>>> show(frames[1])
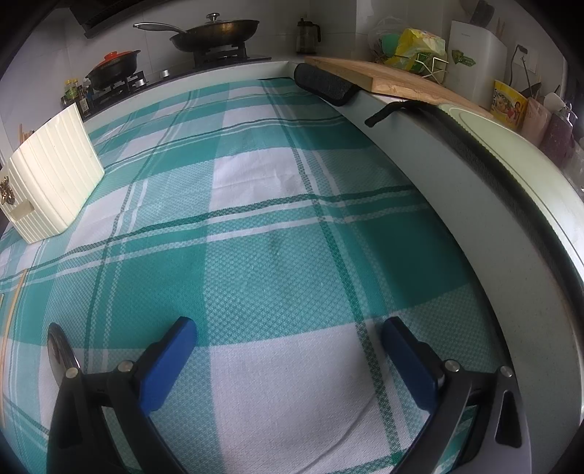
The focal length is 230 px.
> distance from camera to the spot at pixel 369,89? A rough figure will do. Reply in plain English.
Its depth is about 167 millimeters.
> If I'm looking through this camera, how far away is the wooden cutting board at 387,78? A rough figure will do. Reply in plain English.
It's roughly 168 millimeters from the lens.
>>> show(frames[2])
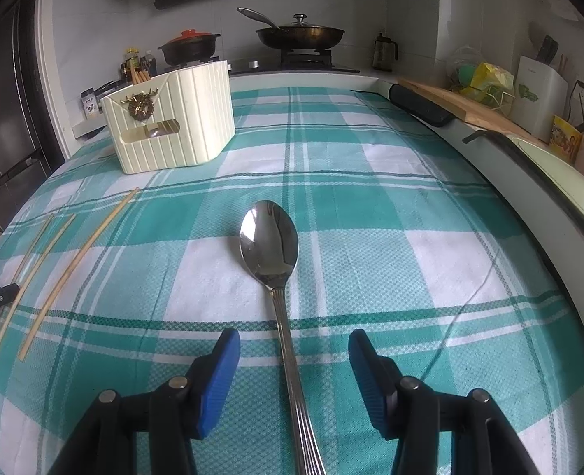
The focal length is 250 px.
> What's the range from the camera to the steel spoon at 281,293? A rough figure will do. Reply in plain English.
It's about 155 millimeters away.
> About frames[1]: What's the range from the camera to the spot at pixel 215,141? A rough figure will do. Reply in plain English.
It's about 236 millimeters away.
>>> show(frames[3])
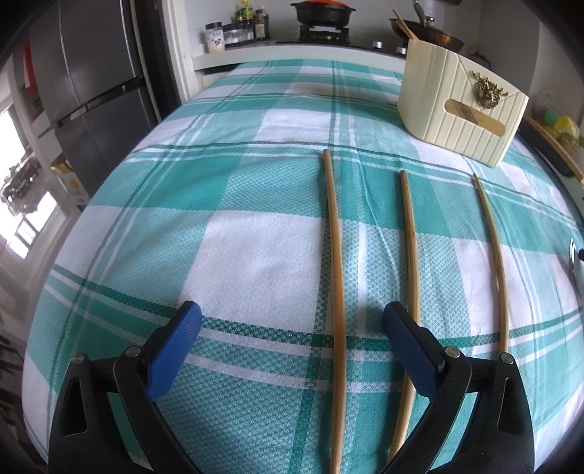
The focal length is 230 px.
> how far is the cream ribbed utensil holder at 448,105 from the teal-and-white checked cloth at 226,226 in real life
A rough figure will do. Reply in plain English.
269 millimeters
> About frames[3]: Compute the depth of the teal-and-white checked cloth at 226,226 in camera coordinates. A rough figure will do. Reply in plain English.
About 147 millimeters.
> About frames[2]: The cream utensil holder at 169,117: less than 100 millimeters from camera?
no
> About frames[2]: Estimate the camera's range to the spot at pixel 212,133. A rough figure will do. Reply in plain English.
The depth is 290 millimeters.
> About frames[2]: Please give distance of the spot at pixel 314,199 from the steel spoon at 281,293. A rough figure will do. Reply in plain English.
108 millimeters
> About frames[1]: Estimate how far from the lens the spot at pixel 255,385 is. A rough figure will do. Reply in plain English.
Its depth is about 92 millimeters.
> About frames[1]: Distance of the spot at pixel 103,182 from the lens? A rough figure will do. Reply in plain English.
I'd say 215 millimeters.
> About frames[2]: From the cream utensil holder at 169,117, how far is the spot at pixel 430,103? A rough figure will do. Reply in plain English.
Around 421 millimeters, point to point.
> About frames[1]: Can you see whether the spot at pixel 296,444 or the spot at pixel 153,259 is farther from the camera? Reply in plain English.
The spot at pixel 153,259, I'd say.
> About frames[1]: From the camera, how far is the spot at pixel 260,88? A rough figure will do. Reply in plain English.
Looks like 405 millimeters.
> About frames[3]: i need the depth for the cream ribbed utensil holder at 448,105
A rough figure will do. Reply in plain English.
Depth: 175 millimeters.
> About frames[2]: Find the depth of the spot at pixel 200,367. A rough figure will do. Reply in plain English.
That's 79 millimeters.
